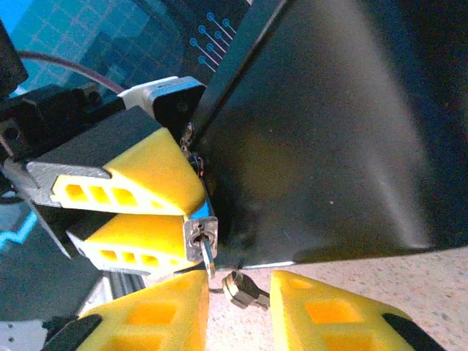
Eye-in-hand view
To grasp the padlock near (199, 238), the jaws have to slide left.
